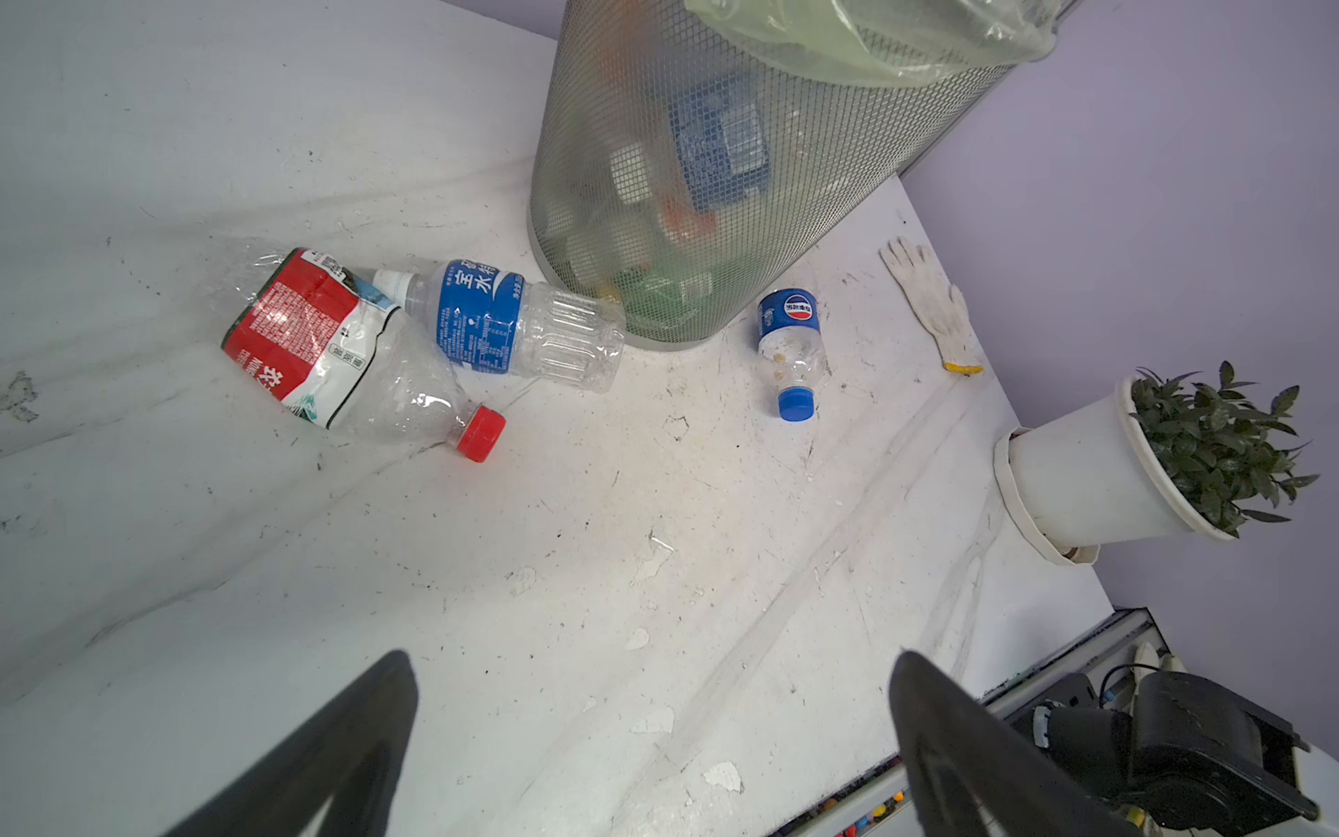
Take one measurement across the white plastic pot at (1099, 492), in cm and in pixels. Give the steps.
Real span: about 13.8 cm
Opposite edges: (1045, 536), (1160, 465)
Apparent span = sqrt((1160 - 1045)^2 + (536 - 465)^2) = 135 px
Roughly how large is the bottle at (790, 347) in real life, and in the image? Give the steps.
Real span: about 11.8 cm
Opposite edges: (781, 290), (802, 420)
Apparent span = sqrt((802 - 781)^2 + (420 - 290)^2) = 132 px
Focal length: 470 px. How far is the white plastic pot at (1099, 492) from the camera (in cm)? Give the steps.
Distance from the camera = focal length * real span / apparent span = 470 * 13.8 / 135 = 48.0 cm
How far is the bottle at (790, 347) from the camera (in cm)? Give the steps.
Distance from the camera = focal length * real span / apparent span = 470 * 11.8 / 132 = 42.0 cm
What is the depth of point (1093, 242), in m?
0.633
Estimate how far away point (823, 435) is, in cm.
46.9
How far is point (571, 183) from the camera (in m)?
0.325
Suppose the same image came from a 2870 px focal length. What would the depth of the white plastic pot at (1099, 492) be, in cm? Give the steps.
Distance from the camera = focal length * real span / apparent span = 2870 * 13.8 / 135 = 293.4 cm
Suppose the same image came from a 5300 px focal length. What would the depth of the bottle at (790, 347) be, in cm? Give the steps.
Distance from the camera = focal length * real span / apparent span = 5300 * 11.8 / 132 = 473.8 cm
